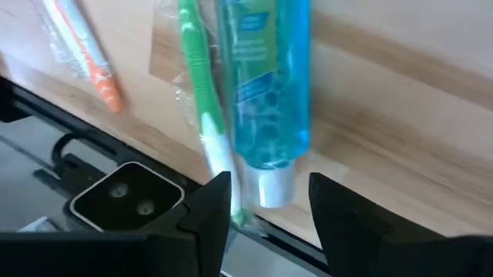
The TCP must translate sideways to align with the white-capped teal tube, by 0.005 m to the left.
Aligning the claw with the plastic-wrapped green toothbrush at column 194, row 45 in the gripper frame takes 0.033 m to the left and 0.056 m up.
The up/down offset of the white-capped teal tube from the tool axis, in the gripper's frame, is 0.062 m up.
